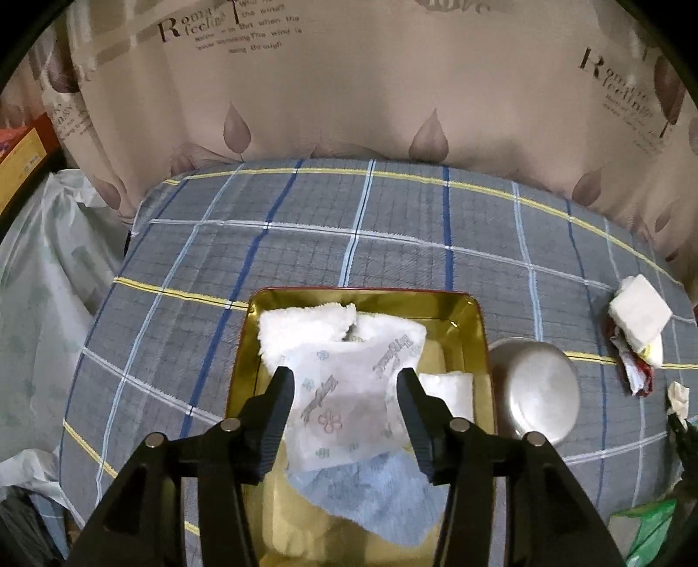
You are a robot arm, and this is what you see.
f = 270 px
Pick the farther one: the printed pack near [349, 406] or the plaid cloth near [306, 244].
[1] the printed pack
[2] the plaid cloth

2

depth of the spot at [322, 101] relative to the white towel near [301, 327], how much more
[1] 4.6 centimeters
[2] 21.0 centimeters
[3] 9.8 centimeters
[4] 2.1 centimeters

3

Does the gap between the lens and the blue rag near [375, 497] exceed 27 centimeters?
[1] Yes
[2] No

2

